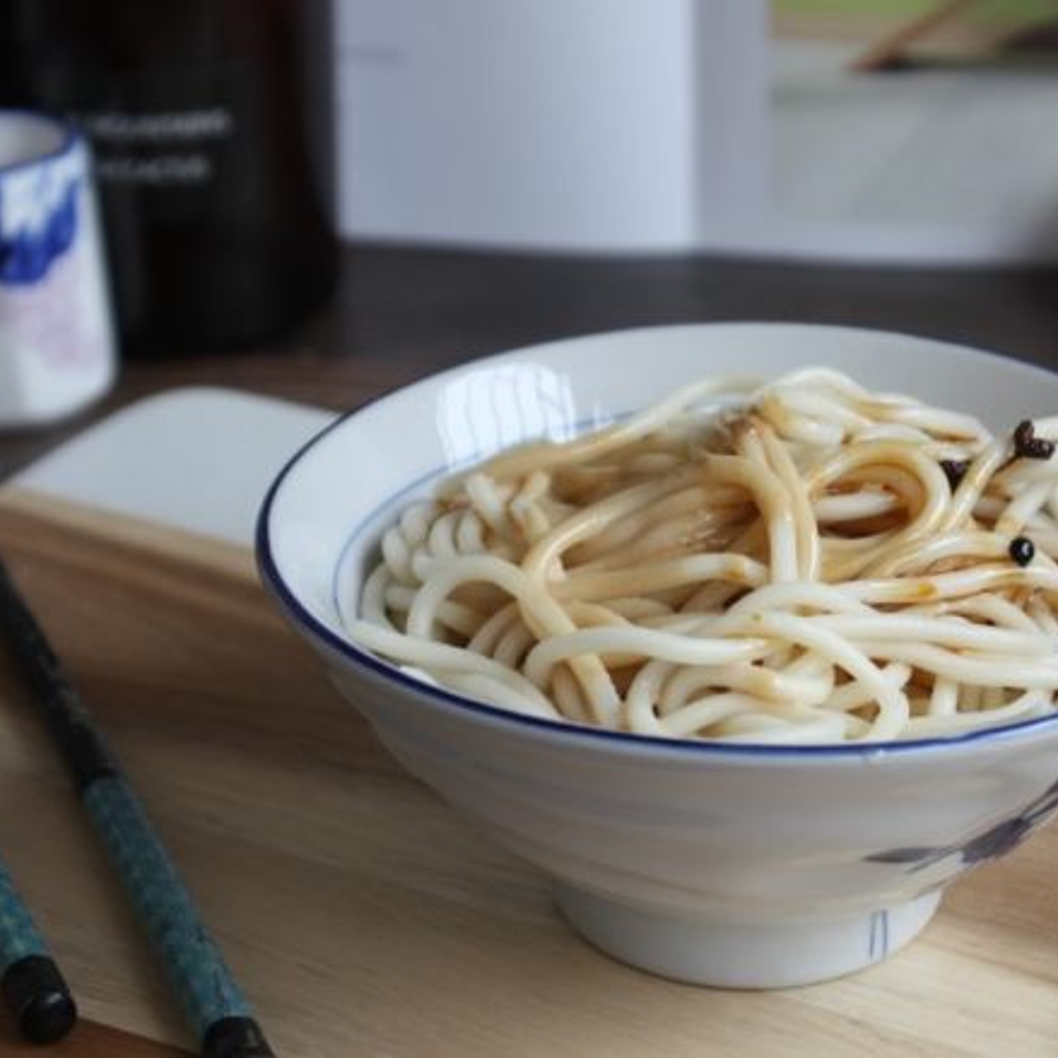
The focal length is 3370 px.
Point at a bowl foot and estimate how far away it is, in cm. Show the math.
Pixel: (745, 941)
Opposite edges: (577, 931), (909, 941)
Size in pixels = sqrt((909 - 577)^2 + (941 - 931)^2) = 332 px
True size: about 5.5 cm
Distance from the camera = focal length * true size / size in pixels = 3370 * 5.5 / 332 = 55.8 cm
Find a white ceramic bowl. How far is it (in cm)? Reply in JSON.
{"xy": [721, 808], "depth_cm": 49.9}
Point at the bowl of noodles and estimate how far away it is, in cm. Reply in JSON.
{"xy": [757, 620], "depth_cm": 53.5}
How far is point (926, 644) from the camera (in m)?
0.545
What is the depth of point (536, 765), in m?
0.503
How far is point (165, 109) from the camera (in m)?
0.832
